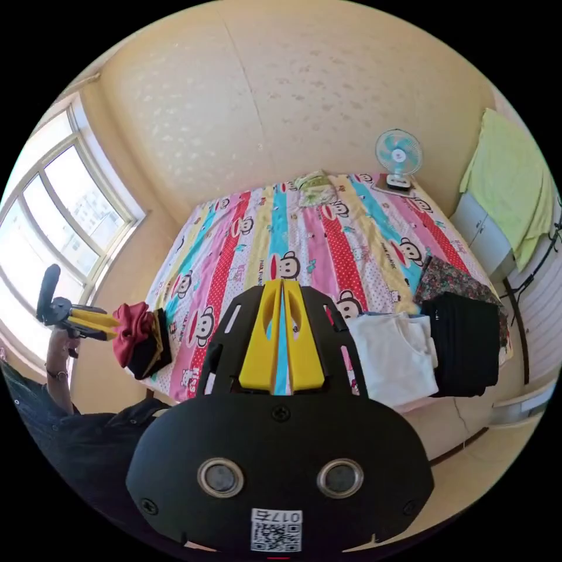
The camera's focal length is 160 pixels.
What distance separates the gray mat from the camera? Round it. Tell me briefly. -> No gray mat in view, so I can't say.
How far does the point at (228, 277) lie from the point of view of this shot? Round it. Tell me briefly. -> In this image, the depth of the point at (228, 277) is roughly 87 centimetres.
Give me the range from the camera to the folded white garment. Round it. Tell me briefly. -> The folded white garment appears at a camera distance of 41 centimetres.
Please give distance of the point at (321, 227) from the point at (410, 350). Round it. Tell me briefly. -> The point at (321, 227) and the point at (410, 350) sit about 78 centimetres from each other.
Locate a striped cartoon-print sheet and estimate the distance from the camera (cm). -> (293, 233), 94 centimetres
